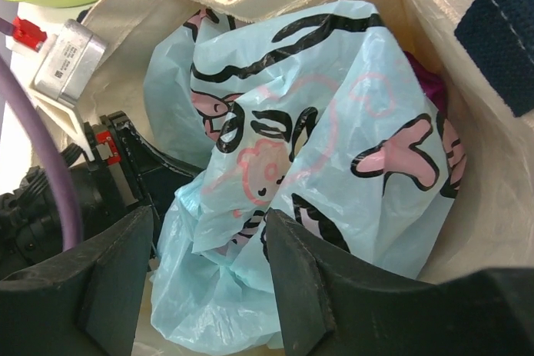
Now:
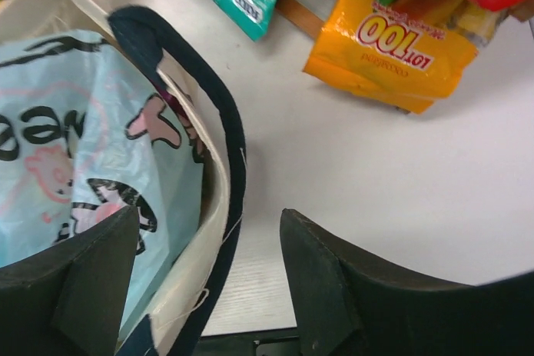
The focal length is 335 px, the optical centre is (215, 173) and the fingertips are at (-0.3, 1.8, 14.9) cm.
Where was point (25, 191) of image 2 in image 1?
[226, 184]
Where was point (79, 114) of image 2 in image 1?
[318, 114]
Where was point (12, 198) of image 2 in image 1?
[212, 187]
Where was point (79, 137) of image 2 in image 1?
[305, 142]
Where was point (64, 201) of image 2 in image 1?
[261, 202]
